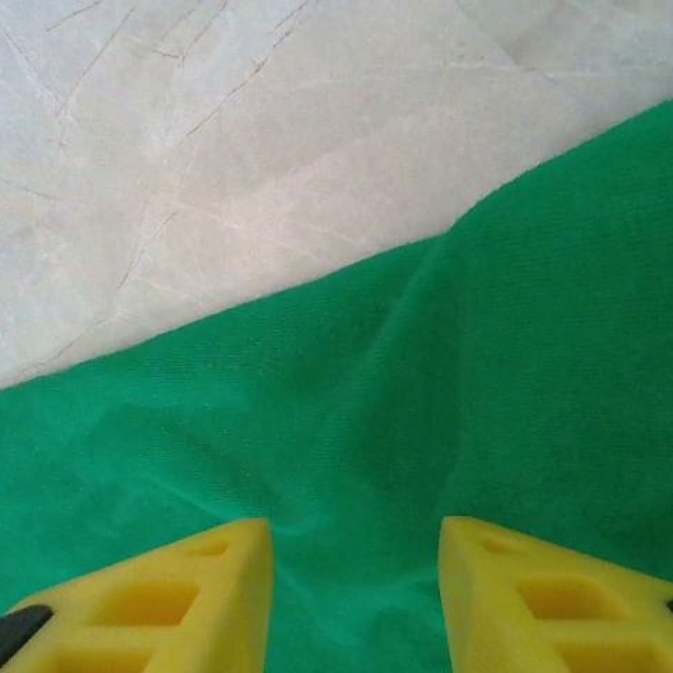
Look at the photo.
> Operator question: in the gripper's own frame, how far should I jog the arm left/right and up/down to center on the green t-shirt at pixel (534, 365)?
28 millimeters right; 31 millimeters up.
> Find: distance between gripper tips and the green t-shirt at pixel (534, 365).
Approx. 42 millimeters.
